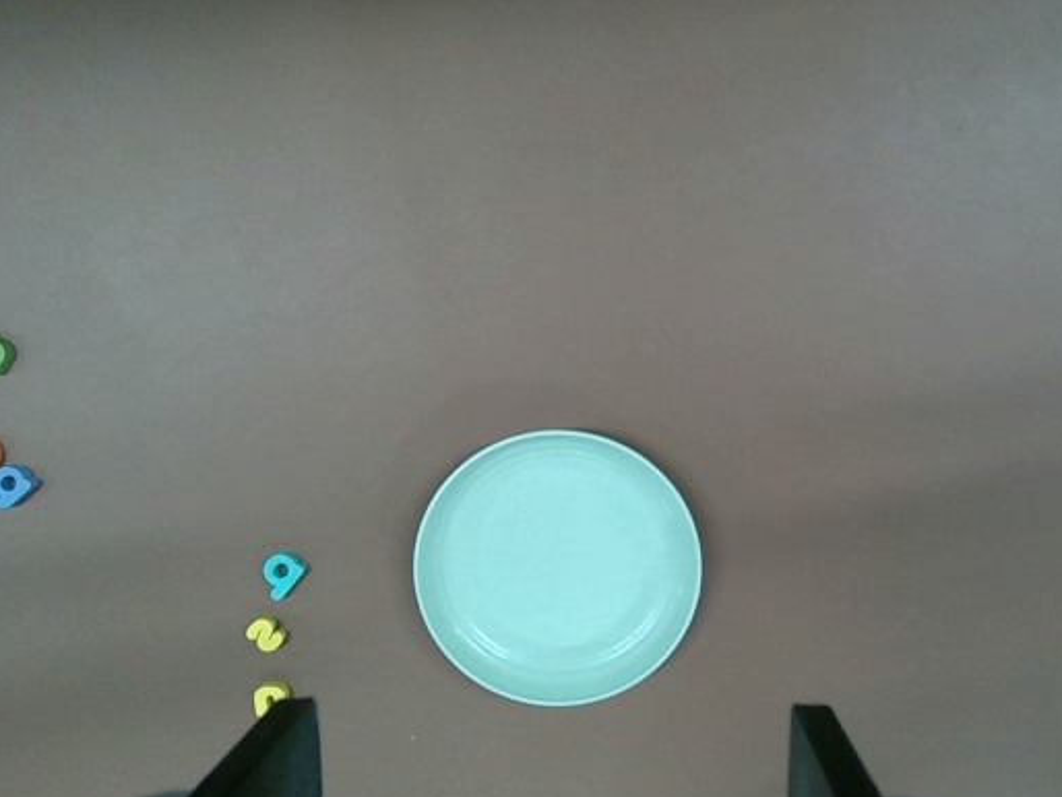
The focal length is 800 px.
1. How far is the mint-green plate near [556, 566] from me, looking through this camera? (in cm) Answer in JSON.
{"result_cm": 57.2}
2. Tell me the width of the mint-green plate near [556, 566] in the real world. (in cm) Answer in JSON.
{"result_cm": 19.7}
